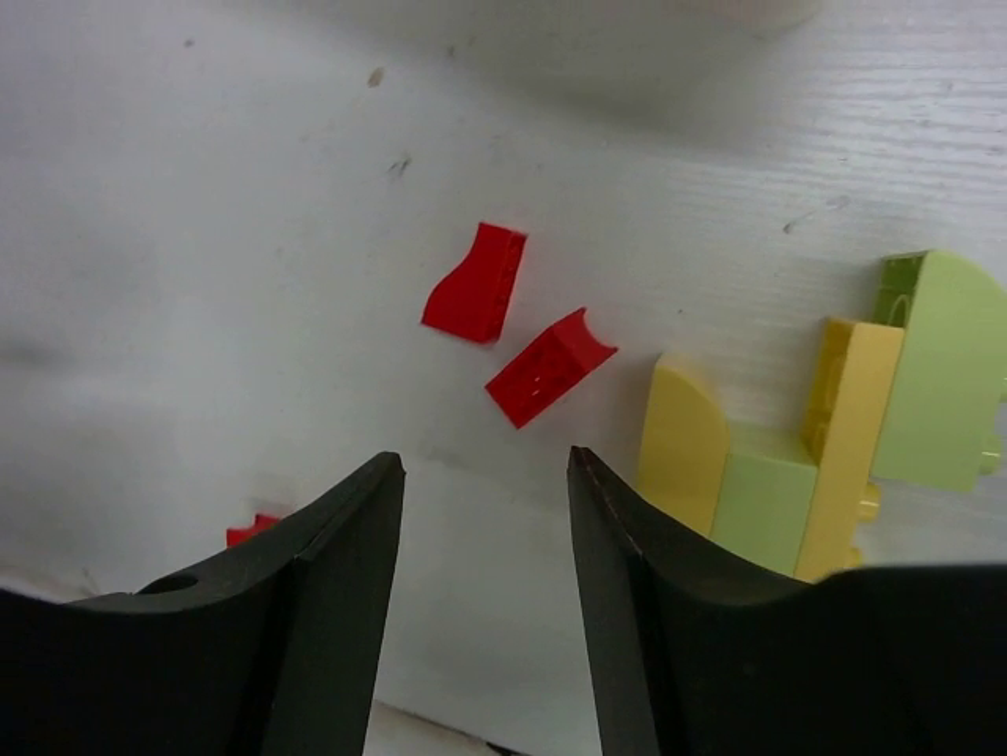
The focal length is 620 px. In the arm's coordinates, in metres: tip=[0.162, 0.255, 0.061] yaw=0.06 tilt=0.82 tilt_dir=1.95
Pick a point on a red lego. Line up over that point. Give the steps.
Red lego: pixel (564, 353)
Spot straight below the gripper: (530, 434)
Offset right in the image ≈ 0.015 m
Offset up in the image ≈ 0.025 m
Image right, in the arm's axes = (cos(yaw), sin(yaw)) = (cos(0.06), sin(0.06)) = (0.998, 0.060)
Image up, in the arm's axes = (-sin(yaw), cos(yaw)) = (-0.060, 0.998)
Move = offset right · image right + offset up · image up = 0.015 · (0.998, 0.060) + 0.025 · (-0.060, 0.998) = (0.013, 0.026) m
New position = tip + move = (0.162, 0.255) + (0.013, 0.026) = (0.175, 0.281) m
Distance to move = √(0.013² + 0.026²) = 0.029 m
Already lined up (within 0.02 m)? 0.029 ≥ 0.02, so no
